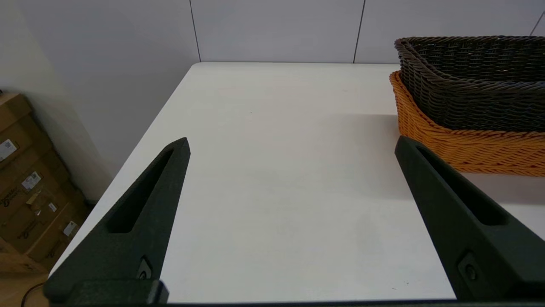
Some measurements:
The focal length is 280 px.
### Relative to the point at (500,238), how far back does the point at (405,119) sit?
It's 34.1 cm farther away.

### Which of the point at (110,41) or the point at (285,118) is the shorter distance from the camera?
That's the point at (285,118).

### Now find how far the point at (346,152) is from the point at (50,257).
My estimate is 114.1 cm.

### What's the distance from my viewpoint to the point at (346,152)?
Approximately 42.8 cm.

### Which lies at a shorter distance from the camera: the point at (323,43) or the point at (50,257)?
The point at (323,43) is the nearer one.

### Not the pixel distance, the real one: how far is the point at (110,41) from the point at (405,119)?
My estimate is 66.9 cm.

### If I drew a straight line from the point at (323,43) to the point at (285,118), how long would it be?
About 27.3 cm, straight-line.

